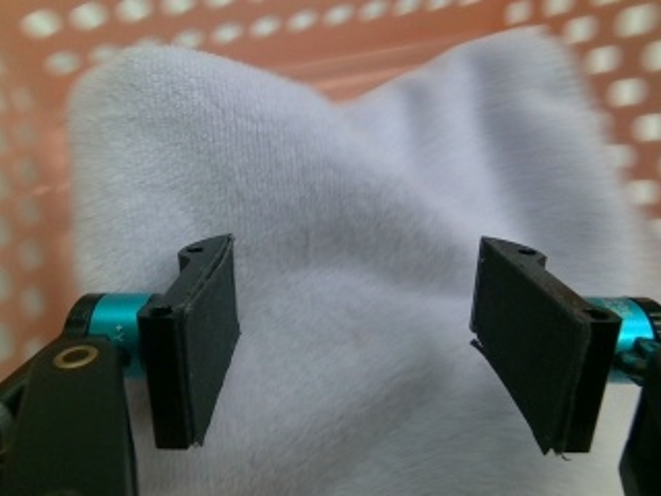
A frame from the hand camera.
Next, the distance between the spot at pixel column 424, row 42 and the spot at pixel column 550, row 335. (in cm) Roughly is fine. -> ~19 cm
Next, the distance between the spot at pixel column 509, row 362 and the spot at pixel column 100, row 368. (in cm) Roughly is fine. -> ~8 cm
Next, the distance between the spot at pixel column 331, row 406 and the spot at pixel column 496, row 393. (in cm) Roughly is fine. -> ~6 cm
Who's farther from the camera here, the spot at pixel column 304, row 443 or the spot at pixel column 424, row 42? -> The spot at pixel column 424, row 42, I'd say.
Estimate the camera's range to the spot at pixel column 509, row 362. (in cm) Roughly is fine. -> Close to 9 cm.
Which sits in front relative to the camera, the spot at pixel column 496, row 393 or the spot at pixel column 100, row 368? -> Should be the spot at pixel column 100, row 368.
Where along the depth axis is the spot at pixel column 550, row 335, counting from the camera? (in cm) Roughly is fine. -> It's 8 cm away.
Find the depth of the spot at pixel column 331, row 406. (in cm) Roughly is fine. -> Roughly 15 cm from the viewpoint.
